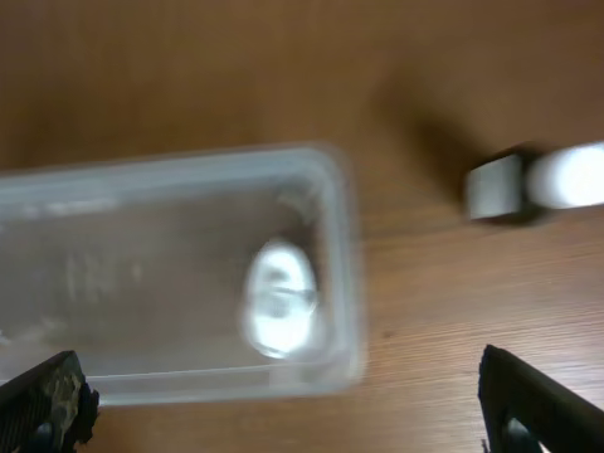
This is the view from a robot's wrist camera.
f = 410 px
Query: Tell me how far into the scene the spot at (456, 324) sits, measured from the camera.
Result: 31.7 centimeters or so.
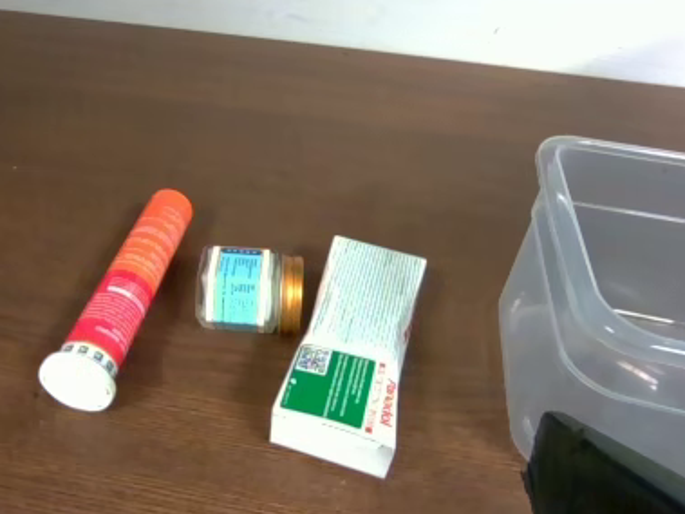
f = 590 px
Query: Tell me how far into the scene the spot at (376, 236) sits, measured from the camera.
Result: 38.1 centimeters or so.
